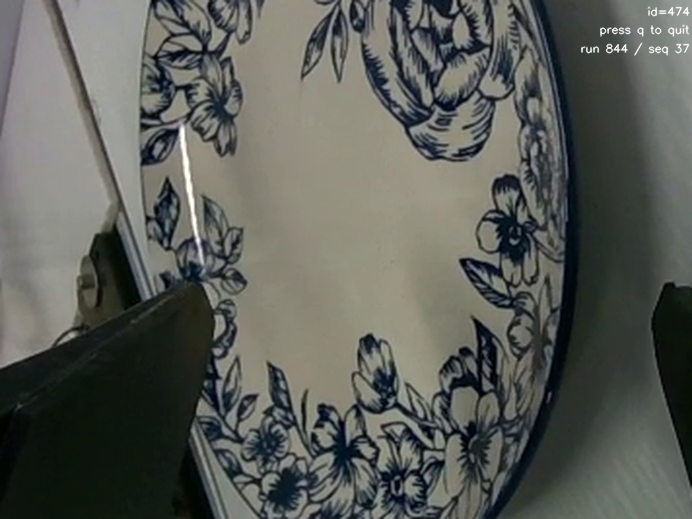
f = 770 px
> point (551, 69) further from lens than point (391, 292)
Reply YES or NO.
NO
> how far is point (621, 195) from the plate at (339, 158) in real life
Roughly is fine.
0.09 m
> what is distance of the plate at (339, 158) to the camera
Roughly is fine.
0.22 m
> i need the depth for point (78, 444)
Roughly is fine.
0.10 m
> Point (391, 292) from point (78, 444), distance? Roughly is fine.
0.12 m
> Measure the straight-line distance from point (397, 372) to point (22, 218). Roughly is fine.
0.46 m
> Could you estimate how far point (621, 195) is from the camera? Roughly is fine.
0.15 m
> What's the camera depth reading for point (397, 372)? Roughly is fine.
0.21 m
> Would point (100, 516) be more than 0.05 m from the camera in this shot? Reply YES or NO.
YES
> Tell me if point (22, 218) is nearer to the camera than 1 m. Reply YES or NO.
YES
